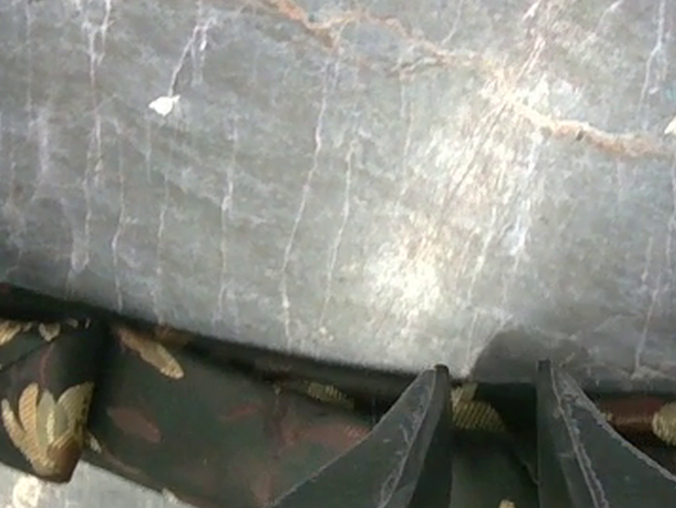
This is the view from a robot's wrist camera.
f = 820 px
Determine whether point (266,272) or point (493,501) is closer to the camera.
Point (493,501)
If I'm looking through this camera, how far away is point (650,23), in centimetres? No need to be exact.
13 centimeters
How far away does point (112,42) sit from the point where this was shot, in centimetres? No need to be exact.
19 centimeters
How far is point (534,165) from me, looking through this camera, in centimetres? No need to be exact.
15 centimeters
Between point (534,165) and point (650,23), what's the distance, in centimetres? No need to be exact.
3 centimeters
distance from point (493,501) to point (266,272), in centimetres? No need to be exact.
7 centimeters
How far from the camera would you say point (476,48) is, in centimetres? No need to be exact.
15 centimeters
